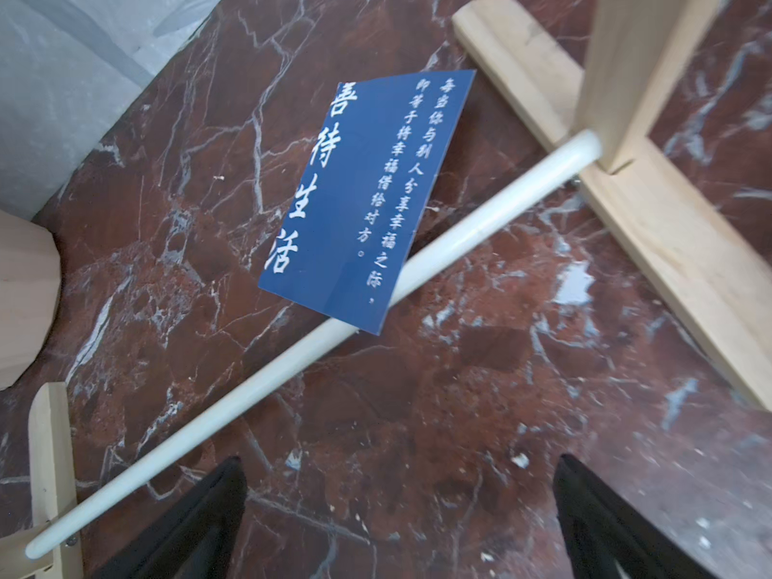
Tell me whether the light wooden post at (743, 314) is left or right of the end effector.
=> right
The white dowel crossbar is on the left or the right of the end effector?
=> right
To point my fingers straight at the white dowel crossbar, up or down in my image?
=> up
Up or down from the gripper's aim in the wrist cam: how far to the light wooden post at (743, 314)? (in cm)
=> 2.6 up
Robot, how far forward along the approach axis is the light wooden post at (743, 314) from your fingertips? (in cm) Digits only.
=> 3.9
